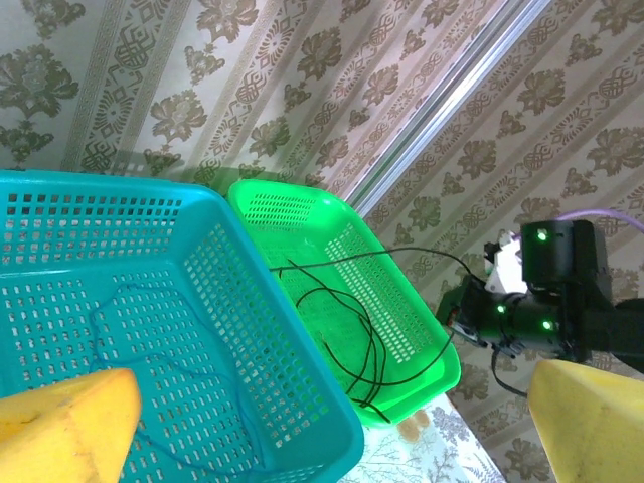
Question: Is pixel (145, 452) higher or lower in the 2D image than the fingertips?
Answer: Pixel (145, 452) is lower in the 2D image.

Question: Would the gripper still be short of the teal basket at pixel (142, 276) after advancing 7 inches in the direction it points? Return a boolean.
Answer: true

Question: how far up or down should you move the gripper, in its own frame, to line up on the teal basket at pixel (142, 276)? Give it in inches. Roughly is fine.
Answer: The gripper's vertical error to the teal basket at pixel (142, 276), expressed in its own frame, is 7 inches down.

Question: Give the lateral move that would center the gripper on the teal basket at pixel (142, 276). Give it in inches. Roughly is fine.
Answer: With respect to the gripper tips, the lateral displacement of the teal basket at pixel (142, 276) is 9 inches left.

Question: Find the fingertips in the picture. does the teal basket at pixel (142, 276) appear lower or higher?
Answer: In the picture, the teal basket at pixel (142, 276) appears higher than the fingertips.

